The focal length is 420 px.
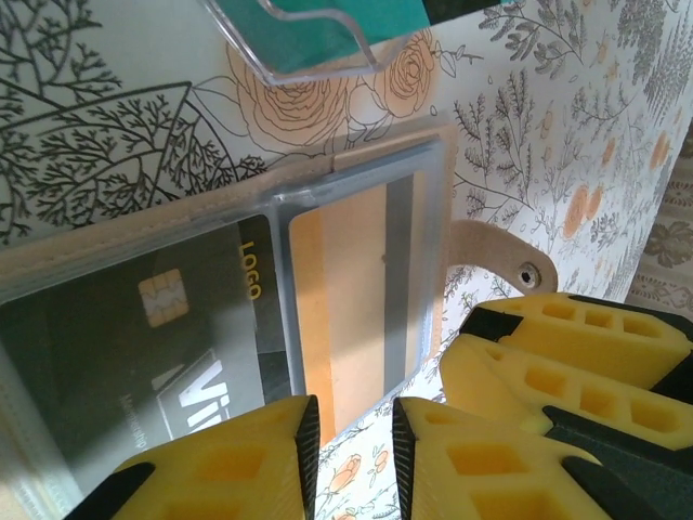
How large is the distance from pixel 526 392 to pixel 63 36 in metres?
0.120

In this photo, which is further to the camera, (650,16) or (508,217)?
(650,16)

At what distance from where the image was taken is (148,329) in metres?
0.086

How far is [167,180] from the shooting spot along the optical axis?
0.291ft

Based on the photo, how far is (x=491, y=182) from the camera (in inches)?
7.55

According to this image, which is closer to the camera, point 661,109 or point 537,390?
point 537,390

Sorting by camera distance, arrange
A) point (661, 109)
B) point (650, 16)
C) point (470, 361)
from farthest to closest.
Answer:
point (661, 109) → point (650, 16) → point (470, 361)

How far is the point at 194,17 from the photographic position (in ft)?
0.270

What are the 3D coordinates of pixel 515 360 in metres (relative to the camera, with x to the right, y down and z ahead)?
(0.046, 0.028, 0.116)

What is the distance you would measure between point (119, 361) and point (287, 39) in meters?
0.073

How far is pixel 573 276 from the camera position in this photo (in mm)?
346

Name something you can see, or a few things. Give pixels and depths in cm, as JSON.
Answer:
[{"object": "teal card", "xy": [347, 26], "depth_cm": 7.4}]

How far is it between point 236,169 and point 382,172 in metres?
0.044

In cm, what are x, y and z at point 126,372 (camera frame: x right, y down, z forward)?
(-4.6, 2.3, 8.5)

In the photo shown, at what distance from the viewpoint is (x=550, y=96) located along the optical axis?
20.8cm

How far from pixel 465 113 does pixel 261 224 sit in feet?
0.332

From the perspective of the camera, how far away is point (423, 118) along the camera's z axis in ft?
0.469

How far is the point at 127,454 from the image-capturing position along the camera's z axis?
9.3cm
